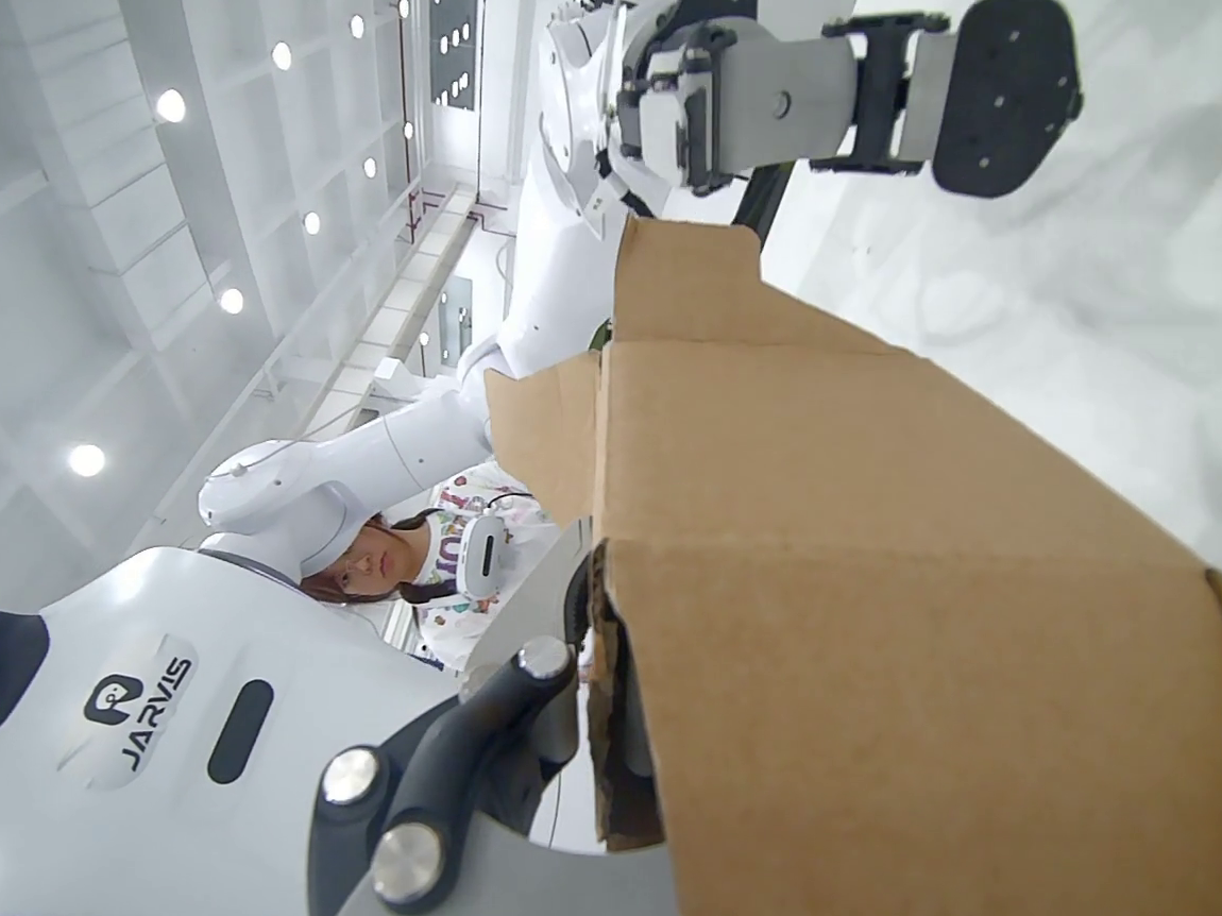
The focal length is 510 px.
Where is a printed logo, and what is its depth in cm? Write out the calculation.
Position in the image: (114, 689)
Opposite edges: (100, 722), (126, 676)
Size in pixels = sqrt((126 - 100)^2 + (722 - 676)^2) = 53 px
Real size: about 3.1 cm
Depth = focal length * real size / size in pixels = 510 * 3.1 / 53 = 29.8 cm
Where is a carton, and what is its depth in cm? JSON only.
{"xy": [1016, 724], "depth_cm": 4.7}
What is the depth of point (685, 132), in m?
0.164
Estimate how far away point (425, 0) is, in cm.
502.6
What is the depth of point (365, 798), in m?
0.065
